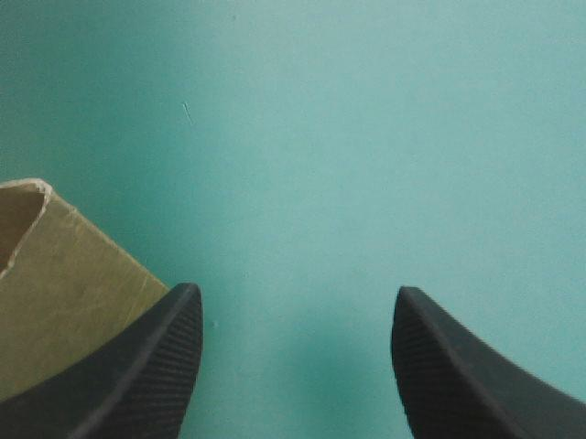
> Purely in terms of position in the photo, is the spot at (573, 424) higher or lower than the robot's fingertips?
Lower
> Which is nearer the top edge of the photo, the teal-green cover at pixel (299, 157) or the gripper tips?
The teal-green cover at pixel (299, 157)
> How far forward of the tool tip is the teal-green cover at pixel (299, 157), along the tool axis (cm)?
23 centimeters
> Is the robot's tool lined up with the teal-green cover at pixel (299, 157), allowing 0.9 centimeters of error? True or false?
False
